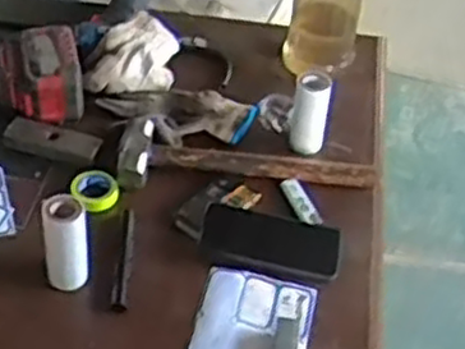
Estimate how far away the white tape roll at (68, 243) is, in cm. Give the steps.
Endpoints: (63, 193), (67, 291)
Actual span ~ 10.4 cm
Span in pixels = sqrt((67 - 63)**2 + (291 - 193)**2) = 98 px
Focal length ~ 900 px
Distance from the camera = focal length * actual span / span in pixels = 900 * 10.4 / 98 = 95.5 cm
